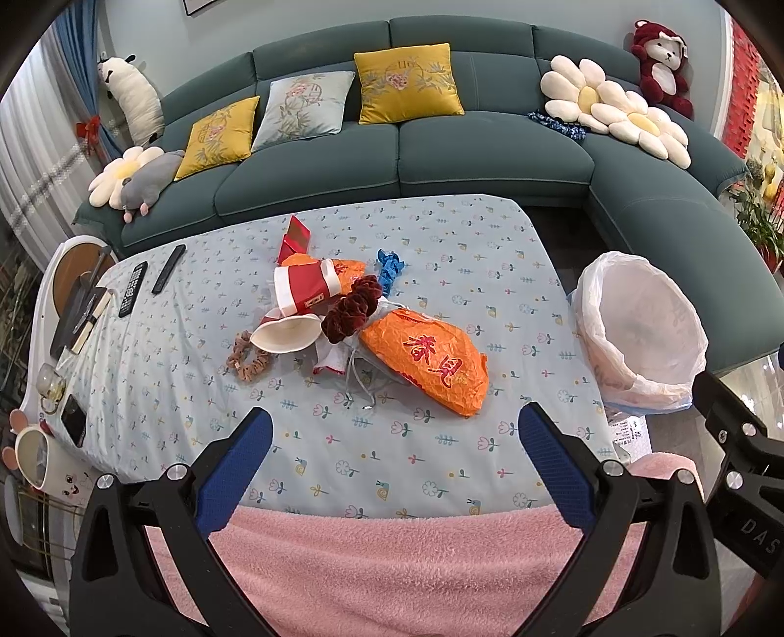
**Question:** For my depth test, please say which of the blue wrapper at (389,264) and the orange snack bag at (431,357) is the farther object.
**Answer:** The blue wrapper.

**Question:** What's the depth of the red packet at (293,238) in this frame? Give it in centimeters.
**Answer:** 50.4cm.

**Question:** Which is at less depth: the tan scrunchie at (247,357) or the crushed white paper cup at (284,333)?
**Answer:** The crushed white paper cup.

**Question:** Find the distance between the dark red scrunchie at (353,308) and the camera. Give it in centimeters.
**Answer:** 33.2cm.

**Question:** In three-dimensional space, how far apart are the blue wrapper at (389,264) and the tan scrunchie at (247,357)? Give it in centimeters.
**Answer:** 25.6cm.

